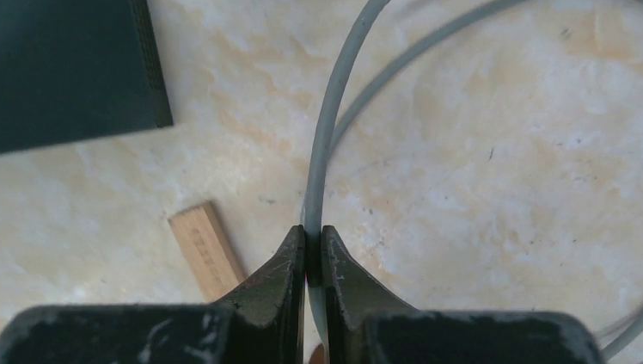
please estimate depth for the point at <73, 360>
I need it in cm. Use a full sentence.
The point at <73, 360> is at a depth of 3.1 cm.
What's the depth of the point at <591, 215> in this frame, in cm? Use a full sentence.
Along the camera's viewing axis, the point at <591, 215> is 24.1 cm out.
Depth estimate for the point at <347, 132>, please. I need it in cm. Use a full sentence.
The range from the camera to the point at <347, 132> is 23.2 cm.
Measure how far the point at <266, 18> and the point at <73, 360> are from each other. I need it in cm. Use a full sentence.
The estimated distance from the point at <73, 360> to the point at <266, 18> is 22.2 cm.
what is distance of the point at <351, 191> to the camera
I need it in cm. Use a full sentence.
The distance from the camera to the point at <351, 191> is 23.9 cm.
